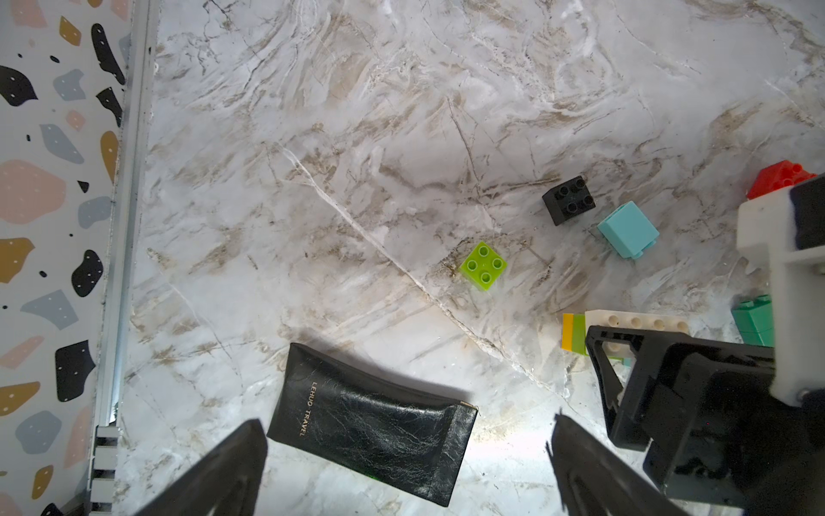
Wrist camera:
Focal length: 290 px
For this image, determine the depth of the black leather pouch at (371, 423). Tell me briefly.
Approximately 252 millimeters.
By how much, and which way, is the black leather pouch at (371, 423) off to the side of the gripper? Answer in a sentence.
It comes to 31 millimeters left.
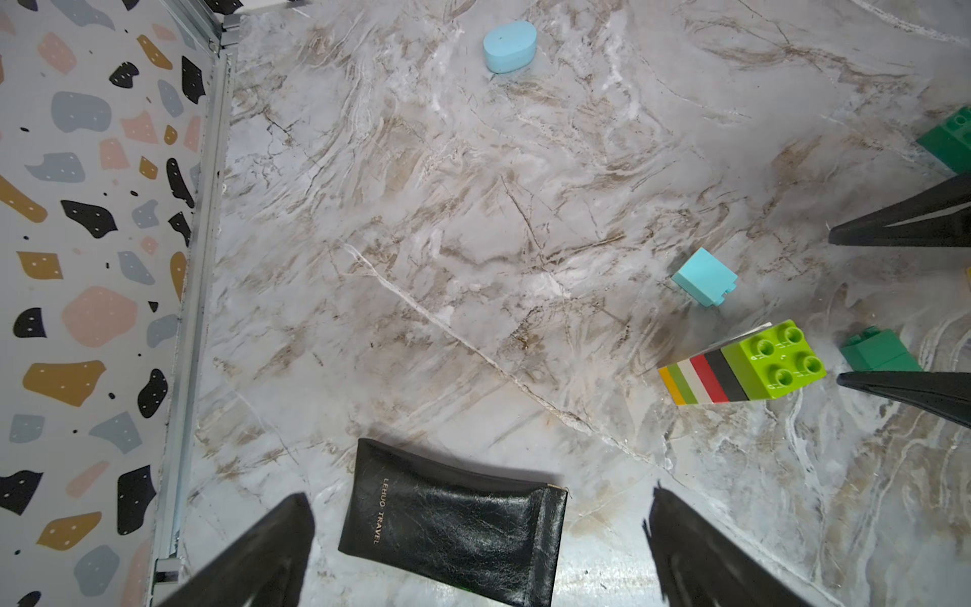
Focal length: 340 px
For this image, determine the depth of the black pouch at (451, 530). Tell me briefly.
Approximately 271 millimeters.
By how much, and which way, is the black pouch at (451, 530) off to the side of the gripper? Answer in a sentence.
It comes to 22 millimeters left.
